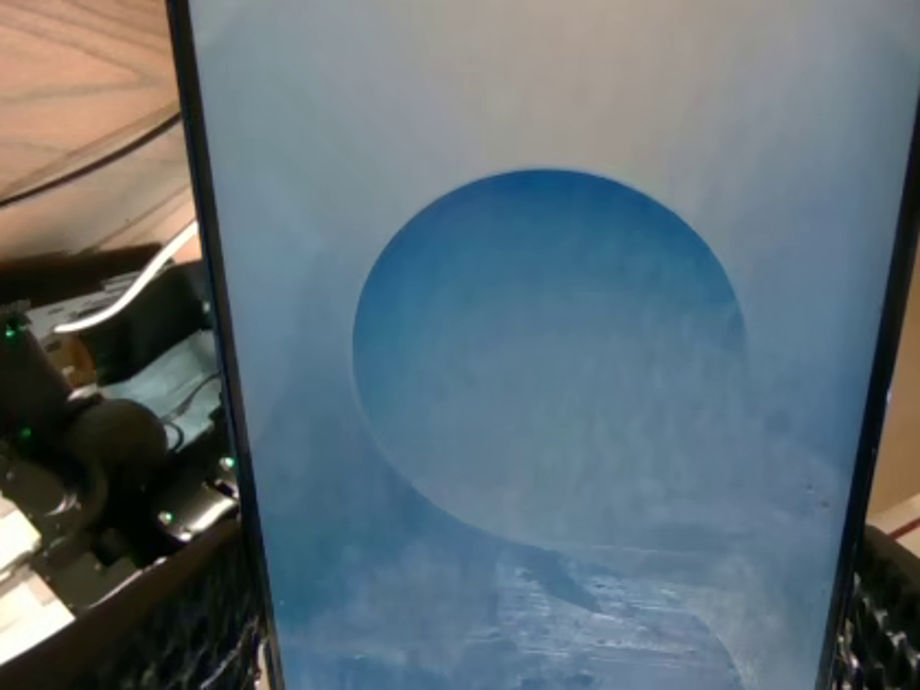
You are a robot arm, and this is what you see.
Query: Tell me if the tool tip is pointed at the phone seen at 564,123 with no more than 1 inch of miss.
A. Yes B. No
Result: B.
